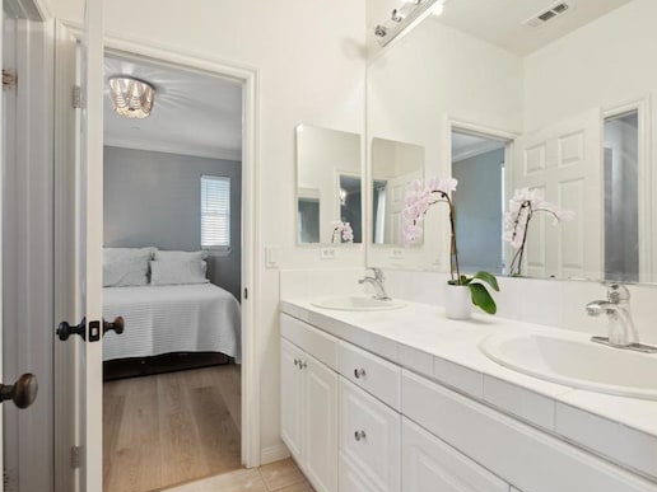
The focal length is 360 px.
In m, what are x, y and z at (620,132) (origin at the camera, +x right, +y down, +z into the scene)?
(0.90, -0.35, 1.04)

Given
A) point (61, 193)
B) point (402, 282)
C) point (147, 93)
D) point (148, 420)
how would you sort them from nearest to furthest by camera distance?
point (61, 193) → point (402, 282) → point (148, 420) → point (147, 93)

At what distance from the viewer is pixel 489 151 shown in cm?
148

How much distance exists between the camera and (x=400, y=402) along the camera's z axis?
40.0 inches

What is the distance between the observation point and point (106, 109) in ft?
13.3

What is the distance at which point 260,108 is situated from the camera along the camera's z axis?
6.39ft

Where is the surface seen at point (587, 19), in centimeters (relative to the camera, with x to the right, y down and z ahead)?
(87, -76, 114)

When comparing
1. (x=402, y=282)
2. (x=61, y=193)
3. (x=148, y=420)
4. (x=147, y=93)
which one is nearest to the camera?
(x=61, y=193)

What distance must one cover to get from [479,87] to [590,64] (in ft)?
1.58

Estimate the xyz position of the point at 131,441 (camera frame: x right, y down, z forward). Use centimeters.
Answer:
(-115, 116, 220)

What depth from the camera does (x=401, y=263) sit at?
201 centimetres

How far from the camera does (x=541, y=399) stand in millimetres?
631

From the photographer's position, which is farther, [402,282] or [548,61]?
[402,282]

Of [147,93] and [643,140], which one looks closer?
[643,140]

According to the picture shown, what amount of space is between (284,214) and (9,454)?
149 cm

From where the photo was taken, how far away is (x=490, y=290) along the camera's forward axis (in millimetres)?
1402

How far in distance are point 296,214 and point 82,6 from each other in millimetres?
1281

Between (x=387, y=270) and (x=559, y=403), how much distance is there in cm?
146

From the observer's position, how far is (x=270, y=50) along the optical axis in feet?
6.54

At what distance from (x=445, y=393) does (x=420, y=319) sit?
0.53m

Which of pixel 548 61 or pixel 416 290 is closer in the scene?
pixel 548 61

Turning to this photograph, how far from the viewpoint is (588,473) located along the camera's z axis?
0.56 meters

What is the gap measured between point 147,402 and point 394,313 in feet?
7.35
